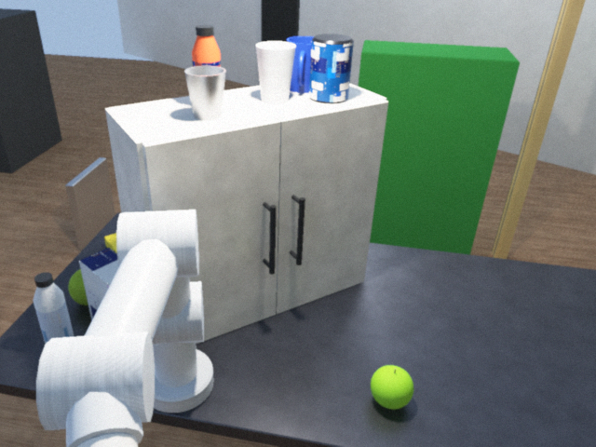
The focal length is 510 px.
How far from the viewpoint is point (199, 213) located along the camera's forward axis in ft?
2.769

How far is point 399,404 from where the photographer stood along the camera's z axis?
84.5 centimetres

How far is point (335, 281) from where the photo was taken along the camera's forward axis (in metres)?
1.119

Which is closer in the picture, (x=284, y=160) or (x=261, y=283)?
(x=284, y=160)

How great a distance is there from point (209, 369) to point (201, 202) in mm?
292

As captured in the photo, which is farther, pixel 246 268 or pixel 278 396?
pixel 246 268

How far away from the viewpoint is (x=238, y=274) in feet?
3.130

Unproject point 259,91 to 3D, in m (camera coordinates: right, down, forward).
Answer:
(-0.076, -0.256, 0.989)

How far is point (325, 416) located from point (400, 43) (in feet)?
4.929

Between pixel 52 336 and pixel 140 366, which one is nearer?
pixel 140 366

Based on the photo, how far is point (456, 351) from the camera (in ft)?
3.284

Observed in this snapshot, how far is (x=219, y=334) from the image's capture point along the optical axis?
999 millimetres

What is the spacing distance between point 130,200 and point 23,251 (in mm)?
1691

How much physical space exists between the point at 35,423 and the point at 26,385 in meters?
0.770

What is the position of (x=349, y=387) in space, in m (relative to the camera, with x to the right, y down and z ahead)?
(0.091, 0.291, 0.909)

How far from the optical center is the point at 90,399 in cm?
49.1

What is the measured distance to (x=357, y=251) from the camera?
1.112 m
